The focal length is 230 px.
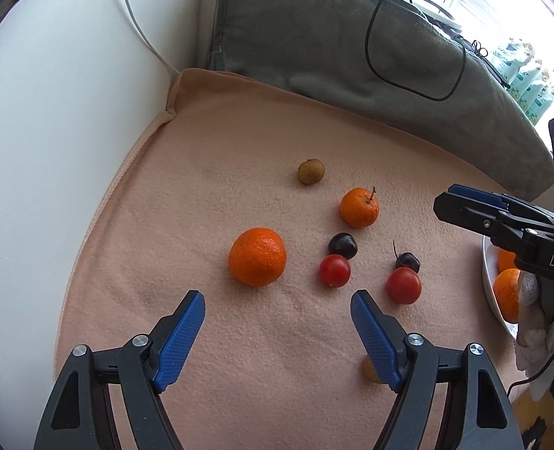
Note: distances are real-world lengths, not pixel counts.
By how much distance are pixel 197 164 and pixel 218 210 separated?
0.193ft

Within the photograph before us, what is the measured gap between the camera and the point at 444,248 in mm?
223

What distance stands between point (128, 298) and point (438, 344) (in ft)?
0.884

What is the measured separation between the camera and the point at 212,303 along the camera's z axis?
15.0 cm

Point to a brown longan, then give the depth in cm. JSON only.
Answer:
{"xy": [311, 172], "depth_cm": 21.4}

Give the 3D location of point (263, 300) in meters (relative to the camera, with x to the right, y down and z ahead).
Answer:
(-0.009, 0.054, 0.160)

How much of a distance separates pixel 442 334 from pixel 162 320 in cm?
23.6

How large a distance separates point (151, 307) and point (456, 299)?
11.57 inches

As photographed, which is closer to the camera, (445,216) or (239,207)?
(445,216)

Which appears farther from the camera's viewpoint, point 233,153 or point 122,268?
point 233,153

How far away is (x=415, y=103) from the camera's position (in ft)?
0.825

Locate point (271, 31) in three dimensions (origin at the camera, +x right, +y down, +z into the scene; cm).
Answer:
(-0.8, -24.7, 21.9)

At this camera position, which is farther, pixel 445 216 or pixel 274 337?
pixel 274 337

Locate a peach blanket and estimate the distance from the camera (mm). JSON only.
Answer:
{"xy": [207, 192], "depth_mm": 197}

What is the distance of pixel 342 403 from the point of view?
0.126 m

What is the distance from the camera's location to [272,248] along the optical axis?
14.8 cm

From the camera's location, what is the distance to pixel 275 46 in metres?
0.238

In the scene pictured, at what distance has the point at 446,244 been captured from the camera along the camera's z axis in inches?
8.95

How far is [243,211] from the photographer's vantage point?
19.5cm
